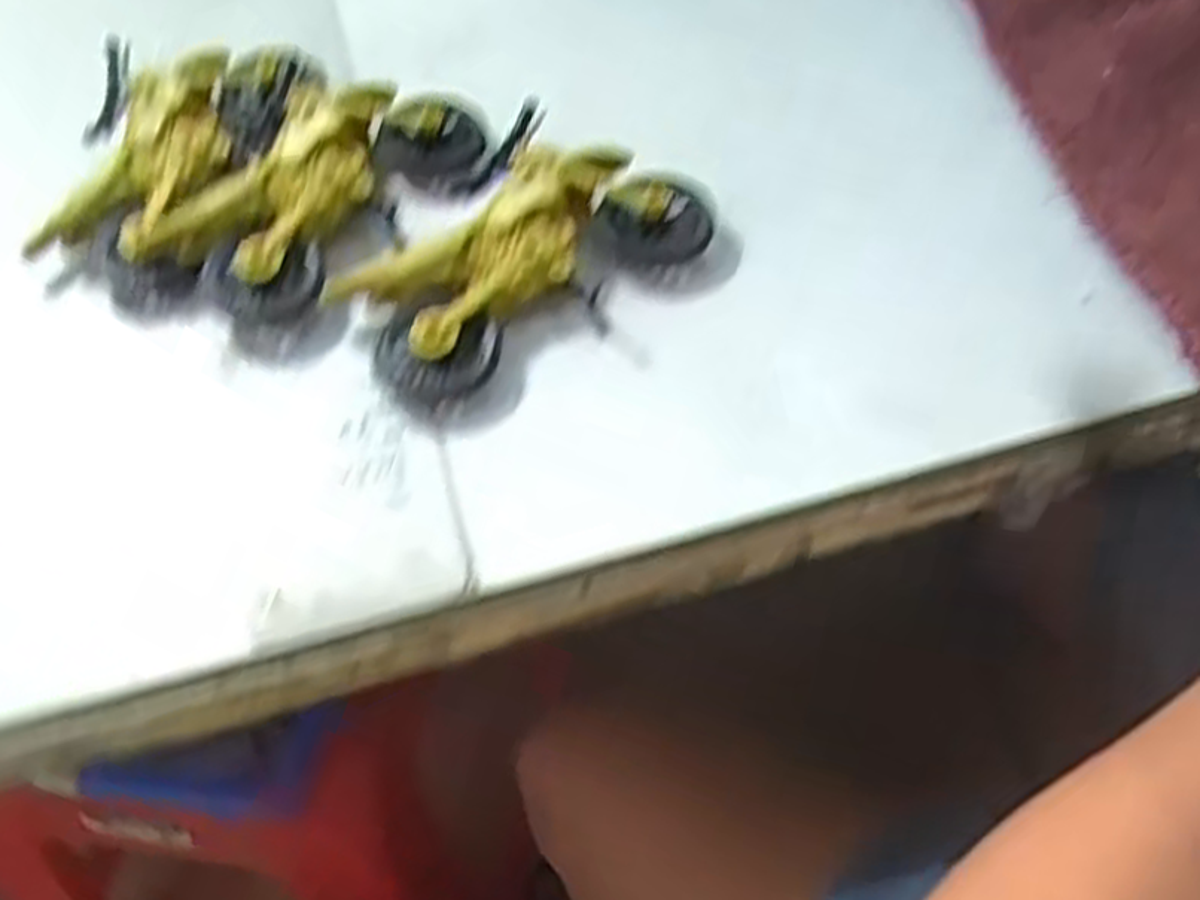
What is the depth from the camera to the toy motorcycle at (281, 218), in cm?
41.0
